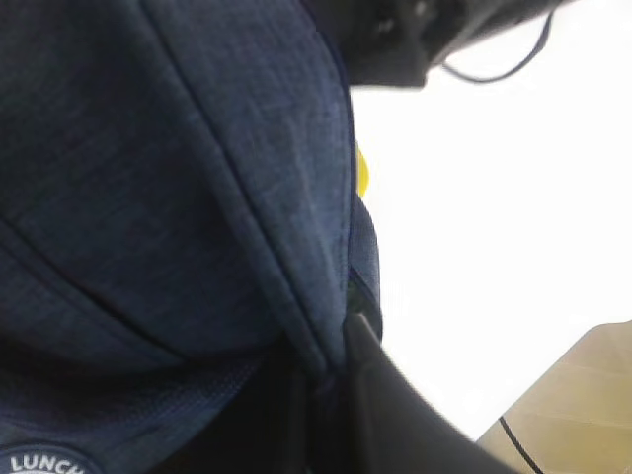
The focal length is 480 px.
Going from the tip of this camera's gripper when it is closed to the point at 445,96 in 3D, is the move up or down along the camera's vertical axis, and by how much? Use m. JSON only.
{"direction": "up", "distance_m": 0.127}

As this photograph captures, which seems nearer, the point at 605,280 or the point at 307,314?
the point at 307,314

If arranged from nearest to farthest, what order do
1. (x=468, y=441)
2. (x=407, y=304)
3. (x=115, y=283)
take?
(x=468, y=441) → (x=115, y=283) → (x=407, y=304)

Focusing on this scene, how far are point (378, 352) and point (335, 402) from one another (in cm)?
1.4

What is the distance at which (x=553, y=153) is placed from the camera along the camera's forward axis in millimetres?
396

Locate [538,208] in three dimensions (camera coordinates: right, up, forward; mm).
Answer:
(176, 10, 387)

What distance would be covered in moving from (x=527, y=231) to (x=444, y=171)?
8.8 centimetres

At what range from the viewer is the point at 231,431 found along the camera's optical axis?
0.071m

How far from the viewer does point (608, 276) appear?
41.2 cm

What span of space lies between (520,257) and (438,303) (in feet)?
0.272

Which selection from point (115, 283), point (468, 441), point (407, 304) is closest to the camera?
point (468, 441)

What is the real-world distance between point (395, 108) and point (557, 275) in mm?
190

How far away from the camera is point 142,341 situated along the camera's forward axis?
11.7 cm

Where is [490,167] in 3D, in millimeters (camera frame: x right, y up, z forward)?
(133, 41, 372)

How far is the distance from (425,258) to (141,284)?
0.860ft

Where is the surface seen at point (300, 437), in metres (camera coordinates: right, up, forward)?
(-0.002, -0.031, 0.070)

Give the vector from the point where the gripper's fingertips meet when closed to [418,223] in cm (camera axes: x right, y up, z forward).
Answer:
(7.0, 3.3, 22.6)

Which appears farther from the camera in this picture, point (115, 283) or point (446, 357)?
point (446, 357)

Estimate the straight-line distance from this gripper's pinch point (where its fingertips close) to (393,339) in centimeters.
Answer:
22.3

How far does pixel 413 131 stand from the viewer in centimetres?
34.9

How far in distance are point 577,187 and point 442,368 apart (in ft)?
0.626

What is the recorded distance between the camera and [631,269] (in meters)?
0.422

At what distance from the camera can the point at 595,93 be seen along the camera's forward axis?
41.7cm

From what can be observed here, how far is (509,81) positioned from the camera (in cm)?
38.3

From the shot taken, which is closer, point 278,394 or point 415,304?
point 278,394

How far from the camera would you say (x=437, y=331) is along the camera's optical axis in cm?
34.6

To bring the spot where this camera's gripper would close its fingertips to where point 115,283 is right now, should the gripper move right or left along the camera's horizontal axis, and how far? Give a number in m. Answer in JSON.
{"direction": "left", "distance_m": 0.049}
